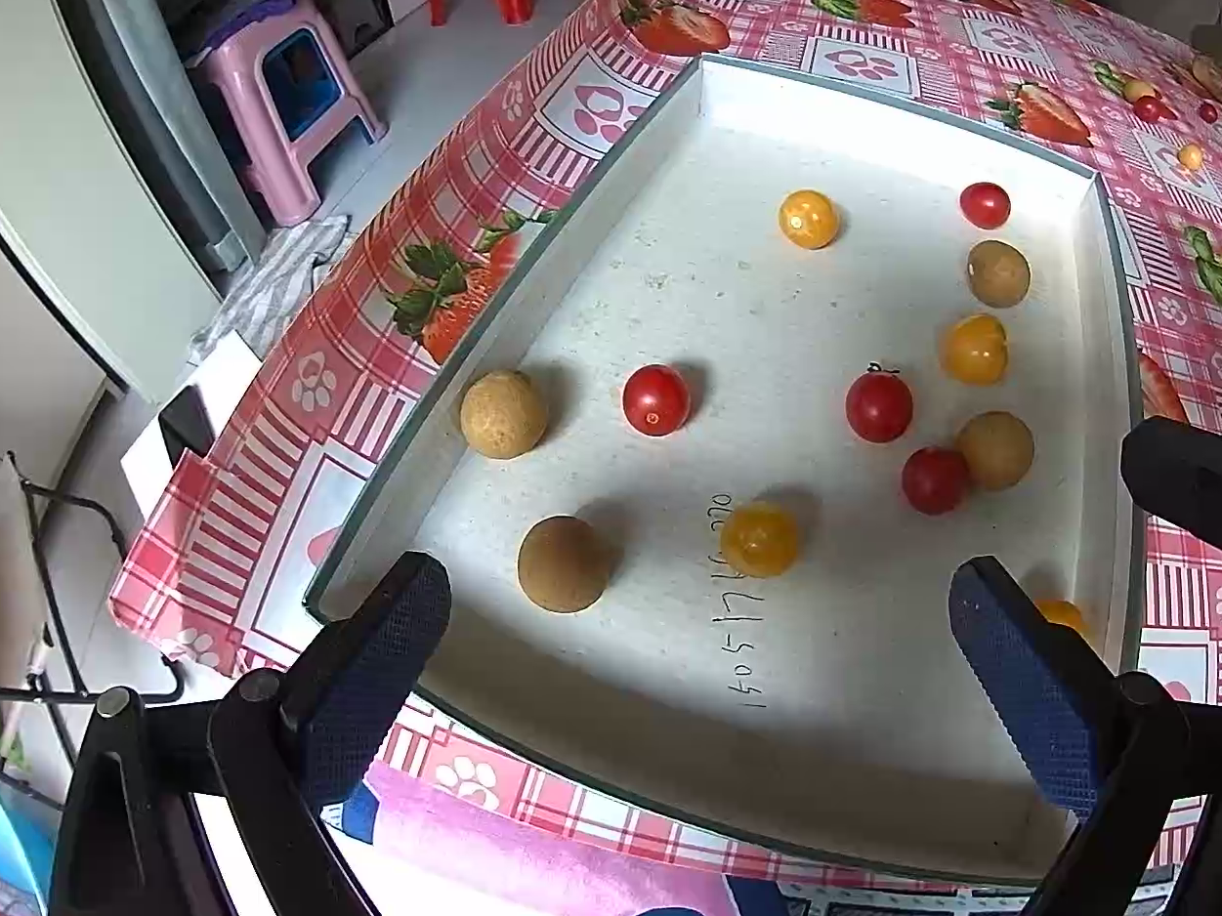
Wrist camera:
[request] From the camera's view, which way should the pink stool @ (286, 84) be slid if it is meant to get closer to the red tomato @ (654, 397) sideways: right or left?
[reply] Right
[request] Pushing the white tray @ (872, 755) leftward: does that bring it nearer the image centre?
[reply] Yes
